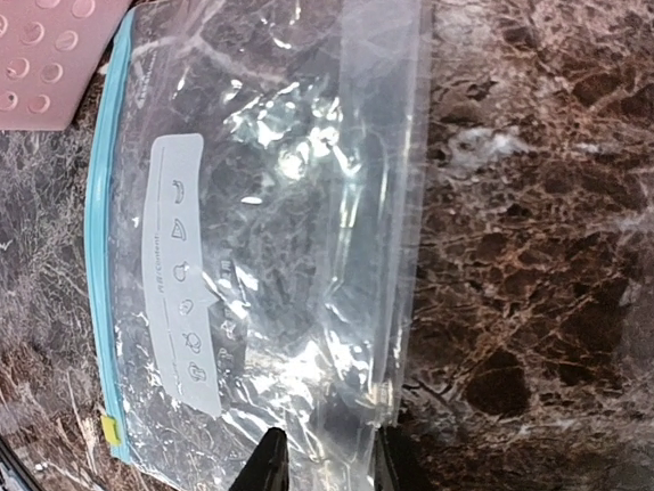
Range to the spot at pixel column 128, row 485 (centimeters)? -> 16.2 centimeters
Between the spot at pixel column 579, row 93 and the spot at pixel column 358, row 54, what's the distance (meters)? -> 0.053 meters
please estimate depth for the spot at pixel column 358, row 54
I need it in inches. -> 3.5 inches
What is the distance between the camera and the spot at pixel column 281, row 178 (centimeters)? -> 10.1 centimeters
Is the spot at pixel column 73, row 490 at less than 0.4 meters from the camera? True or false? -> true
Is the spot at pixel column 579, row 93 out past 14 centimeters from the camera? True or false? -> false
